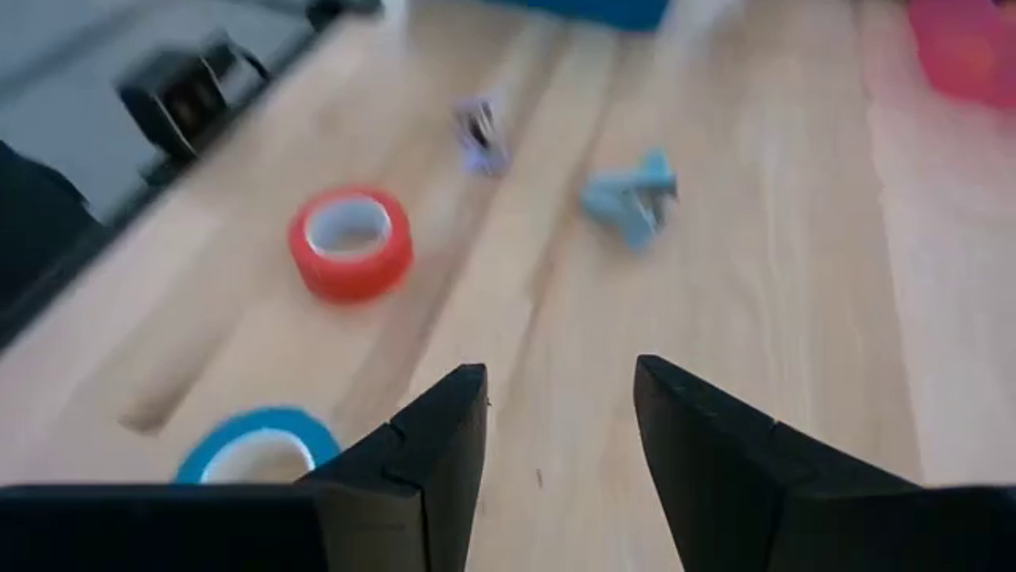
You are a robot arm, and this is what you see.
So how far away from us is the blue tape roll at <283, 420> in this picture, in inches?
~8.2 in
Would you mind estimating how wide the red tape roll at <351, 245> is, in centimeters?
~5.8 cm
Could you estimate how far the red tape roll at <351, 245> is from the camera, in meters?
~0.283 m
